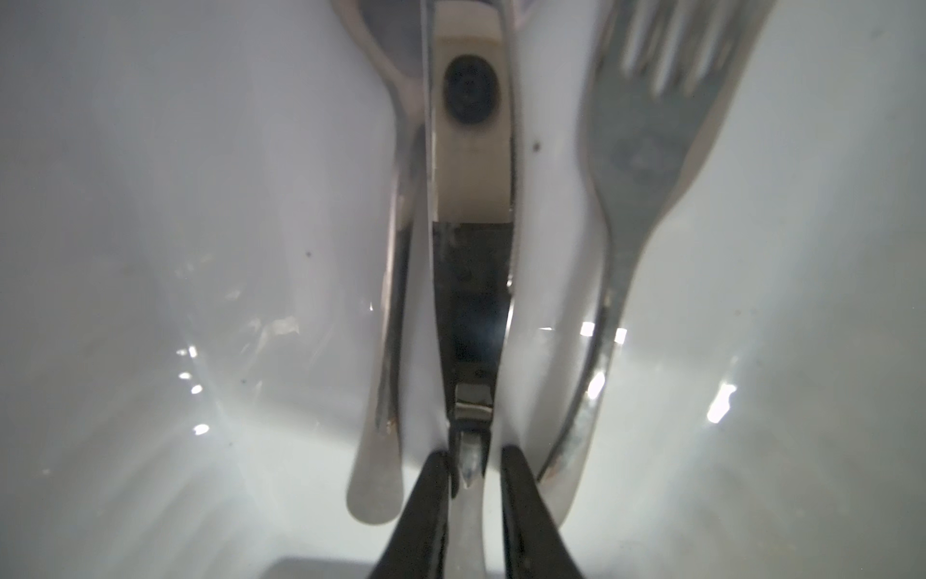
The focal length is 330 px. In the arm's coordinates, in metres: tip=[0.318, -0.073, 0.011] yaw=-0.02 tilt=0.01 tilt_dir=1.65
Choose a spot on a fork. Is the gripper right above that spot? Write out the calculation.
Fork: pixel (646, 130)
Spot straight below the gripper: (465, 472)
Gap right in the picture ≈ 0.032 m
Gap up in the picture ≈ 0.085 m
Picture right, in the arm's axes = (cos(yaw), sin(yaw)) = (cos(-0.02), sin(-0.02)) = (1.000, -0.020)
Picture up, in the arm's axes = (-sin(yaw), cos(yaw)) = (0.020, 1.000)
Move = gap right * picture right + gap up * picture up = 0.032 * (1.000, -0.020) + 0.085 * (0.020, 1.000) = (0.034, 0.084) m
Goal = tip + move = (0.318, -0.073) + (0.034, 0.084) = (0.352, 0.011) m
Distance to move = sqrt(0.034^2 + 0.084^2) = 0.091 m
Lined up (within 0.02 m)? 0.091 >= 0.02, so no
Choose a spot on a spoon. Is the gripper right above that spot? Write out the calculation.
Spoon: pixel (384, 361)
Spot straight below the gripper: (465, 472)
Gap right in the picture ≈ -0.019 m
Gap up in the picture ≈ 0.038 m
Picture right, in the arm's axes = (cos(yaw), sin(yaw)) = (cos(-0.02), sin(-0.02)) = (1.000, -0.020)
Picture up, in the arm's axes = (-sin(yaw), cos(yaw)) = (0.020, 1.000)
Move = gap right * picture right + gap up * picture up = -0.019 * (1.000, -0.020) + 0.038 * (0.020, 1.000) = (-0.018, 0.038) m
Goal = tip + move = (0.318, -0.073) + (-0.018, 0.038) = (0.300, -0.035) m
Distance to move = sqrt((-0.018)^2 + 0.038^2) = 0.042 m
Lined up (within 0.02 m)? 0.042 >= 0.02, so no
